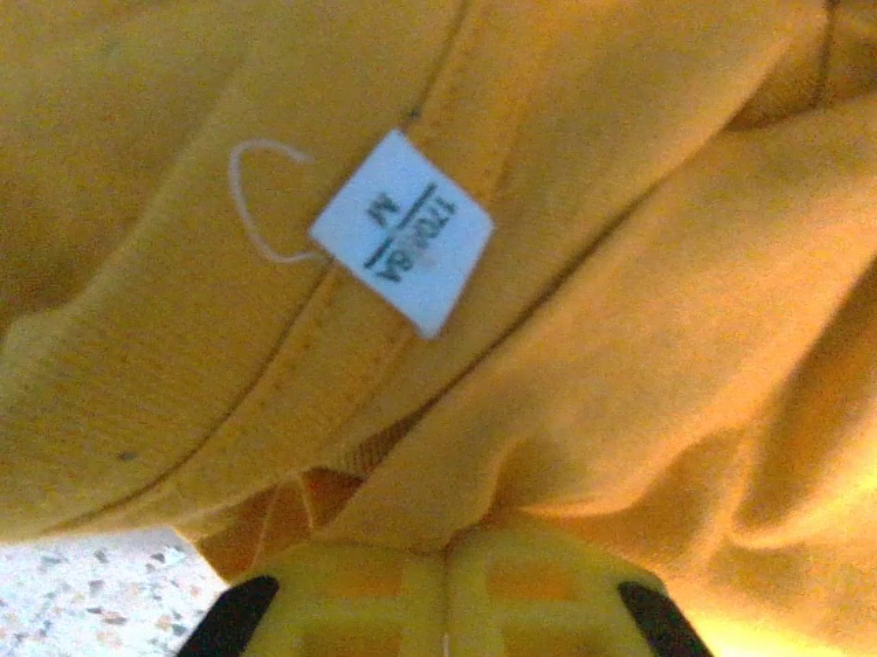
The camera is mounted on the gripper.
Prompt: How far should the fingers shift up or down, in the wrist frame, to be in line with the size tag? Give it in centimeters. Round it. Number only. Use signs: + is up.
Response: +5

